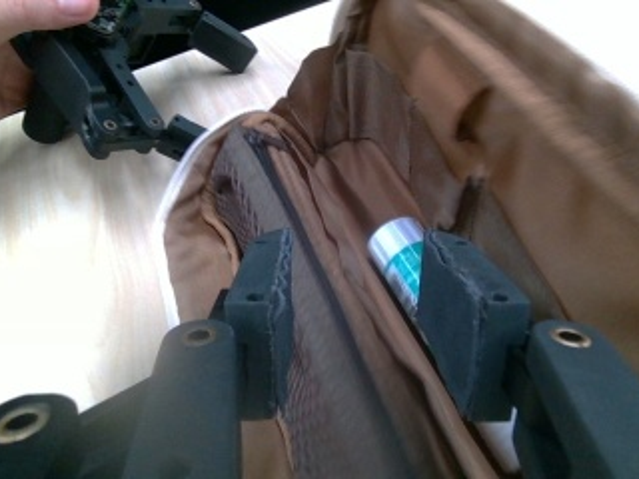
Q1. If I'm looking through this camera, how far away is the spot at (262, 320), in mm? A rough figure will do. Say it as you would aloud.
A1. seventy-two millimetres

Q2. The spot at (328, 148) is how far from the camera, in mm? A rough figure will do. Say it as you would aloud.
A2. two hundred twenty millimetres

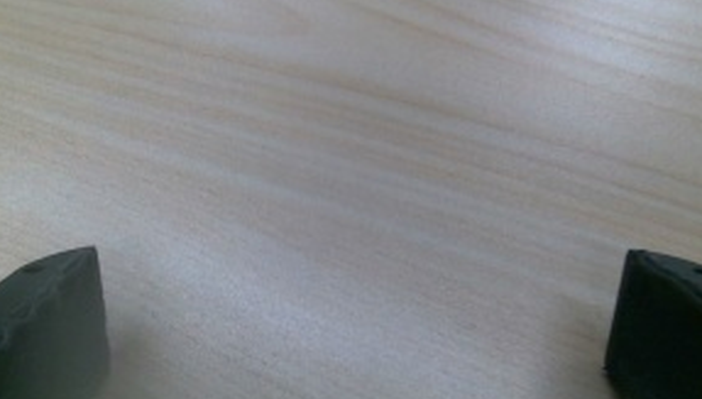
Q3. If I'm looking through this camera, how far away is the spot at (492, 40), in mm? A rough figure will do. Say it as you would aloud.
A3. one hundred fifty-one millimetres

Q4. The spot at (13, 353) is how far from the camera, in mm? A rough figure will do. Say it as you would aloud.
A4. fifty-nine millimetres

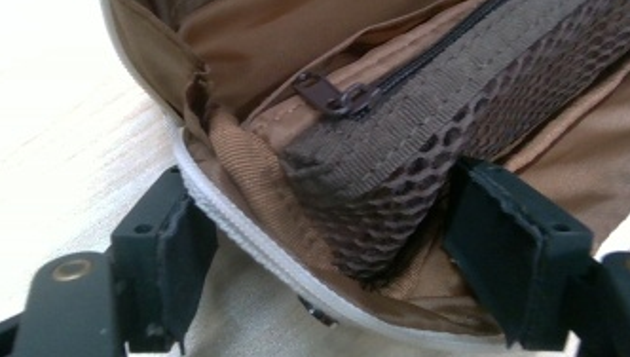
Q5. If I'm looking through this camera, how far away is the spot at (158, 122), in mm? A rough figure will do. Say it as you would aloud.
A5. one hundred twenty-eight millimetres

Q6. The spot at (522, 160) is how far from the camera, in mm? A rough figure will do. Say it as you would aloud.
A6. one hundred millimetres

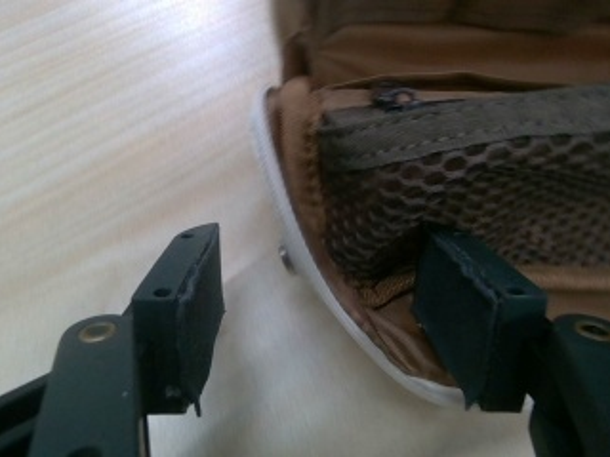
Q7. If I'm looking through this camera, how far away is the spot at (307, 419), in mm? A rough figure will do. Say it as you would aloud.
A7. one hundred seven millimetres

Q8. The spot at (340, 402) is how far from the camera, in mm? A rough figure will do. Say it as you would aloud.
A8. one hundred nine millimetres

